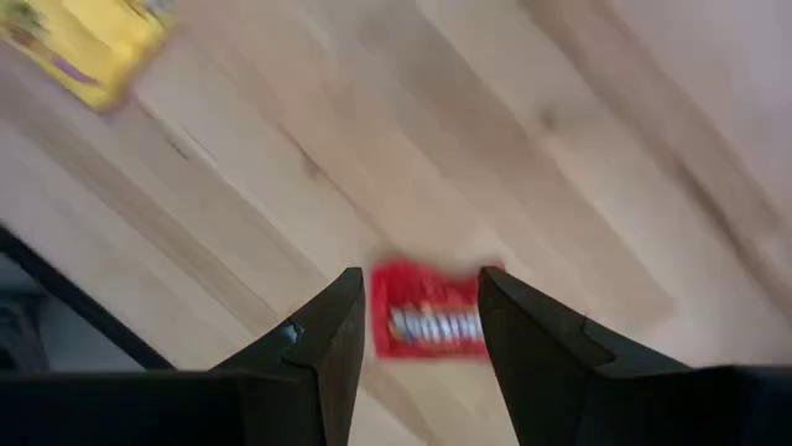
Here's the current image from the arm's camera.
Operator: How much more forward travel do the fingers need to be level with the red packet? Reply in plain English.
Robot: Depth-wise, along the approach, the red packet lies in front of the fingers by 91 millimetres.
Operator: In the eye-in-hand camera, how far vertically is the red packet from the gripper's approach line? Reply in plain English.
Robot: In the eye-in-hand camera, the up/down gap between the gripper's aim and the red packet is 69 millimetres down.
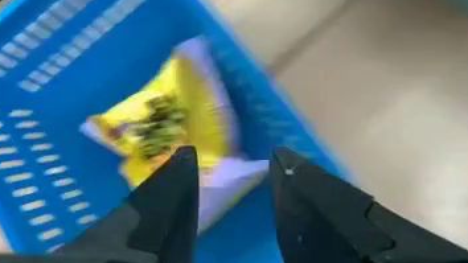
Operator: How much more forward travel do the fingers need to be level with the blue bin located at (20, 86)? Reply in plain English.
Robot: Depth-wise, along the approach, the blue bin located at (20, 86) lies in front of the fingers by 102 millimetres.
